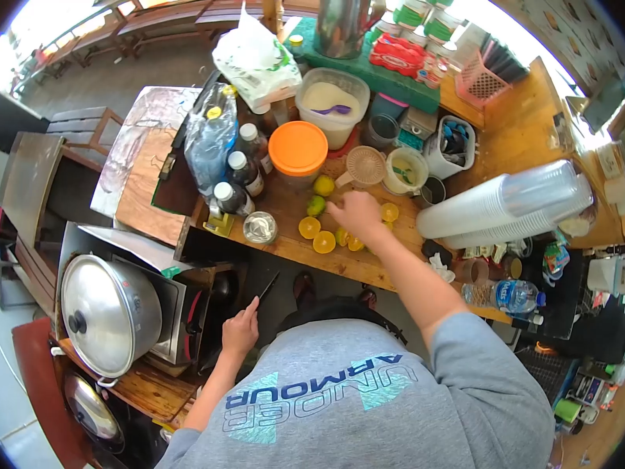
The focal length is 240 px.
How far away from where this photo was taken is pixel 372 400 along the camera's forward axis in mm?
198

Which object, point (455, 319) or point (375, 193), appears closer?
point (455, 319)

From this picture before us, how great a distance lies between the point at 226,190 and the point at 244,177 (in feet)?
0.286

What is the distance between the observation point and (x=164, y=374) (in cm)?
60.3

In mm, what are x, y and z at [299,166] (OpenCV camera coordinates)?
(-27, -137, 472)

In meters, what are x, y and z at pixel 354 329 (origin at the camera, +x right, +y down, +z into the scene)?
(0.074, 0.165, 0.391)

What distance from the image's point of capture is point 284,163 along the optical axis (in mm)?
471

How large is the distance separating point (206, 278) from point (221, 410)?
0.549m

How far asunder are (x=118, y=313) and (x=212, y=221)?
340mm

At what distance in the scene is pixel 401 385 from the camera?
0.203m

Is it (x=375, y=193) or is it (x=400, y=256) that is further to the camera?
(x=375, y=193)

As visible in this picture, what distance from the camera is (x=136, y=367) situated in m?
0.563

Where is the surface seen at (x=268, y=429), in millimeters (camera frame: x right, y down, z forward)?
(-47, 210, 194)

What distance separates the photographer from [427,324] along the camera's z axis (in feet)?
1.227

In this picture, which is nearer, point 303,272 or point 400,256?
point 400,256

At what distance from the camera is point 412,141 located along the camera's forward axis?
1.973 ft

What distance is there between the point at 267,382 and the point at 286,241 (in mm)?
405

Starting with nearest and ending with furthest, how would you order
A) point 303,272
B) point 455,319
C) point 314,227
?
1. point 455,319
2. point 314,227
3. point 303,272

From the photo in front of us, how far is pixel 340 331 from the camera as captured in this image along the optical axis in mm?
383

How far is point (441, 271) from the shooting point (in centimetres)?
63.0

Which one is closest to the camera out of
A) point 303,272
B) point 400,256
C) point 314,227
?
point 400,256

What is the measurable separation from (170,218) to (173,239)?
0.074m

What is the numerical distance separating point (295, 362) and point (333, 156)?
0.549 meters
